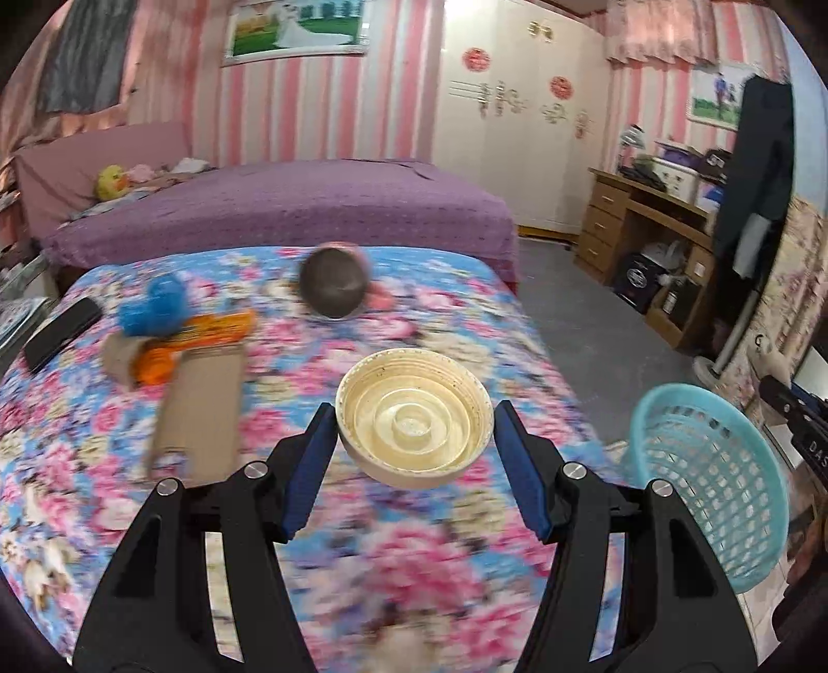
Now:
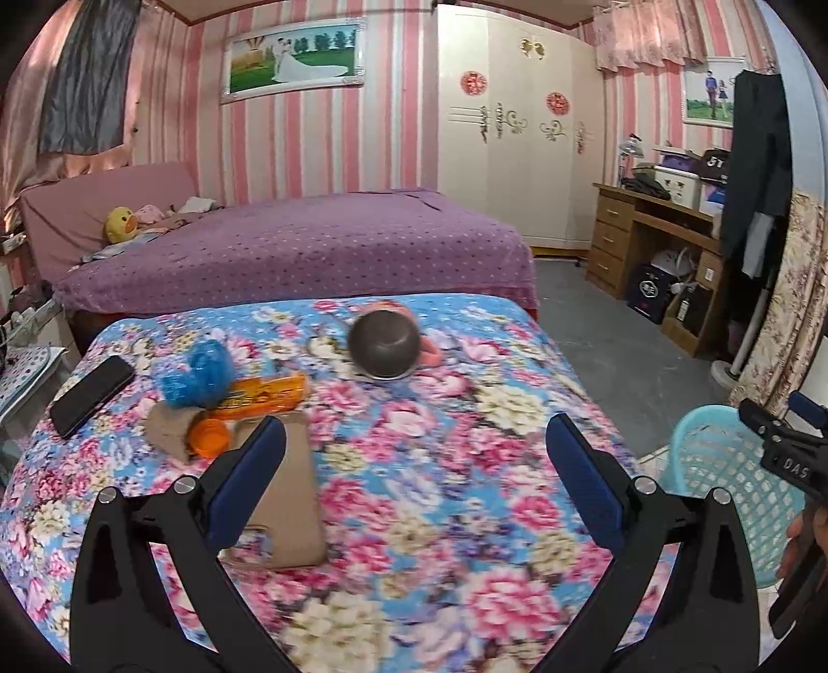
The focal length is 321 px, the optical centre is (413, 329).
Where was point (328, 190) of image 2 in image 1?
[322, 156]
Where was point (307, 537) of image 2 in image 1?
[220, 463]
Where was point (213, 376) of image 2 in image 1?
[165, 306]
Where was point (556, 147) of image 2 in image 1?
[555, 130]
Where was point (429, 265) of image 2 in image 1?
[411, 229]
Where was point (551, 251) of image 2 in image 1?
[542, 233]
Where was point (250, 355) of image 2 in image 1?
[209, 294]
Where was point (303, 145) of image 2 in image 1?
[300, 111]
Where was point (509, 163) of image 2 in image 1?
[506, 141]
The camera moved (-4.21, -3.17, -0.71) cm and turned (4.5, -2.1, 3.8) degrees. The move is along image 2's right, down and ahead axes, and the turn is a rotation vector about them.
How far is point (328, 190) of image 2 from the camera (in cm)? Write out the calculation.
Same point in image 1: (322, 156)
Lens distortion: too large to triangulate
Estimated depth ≈ 262.0 cm
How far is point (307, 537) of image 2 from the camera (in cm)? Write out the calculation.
Same point in image 1: (220, 463)
Lens distortion: too large to triangulate
Estimated depth ≈ 17.4 cm
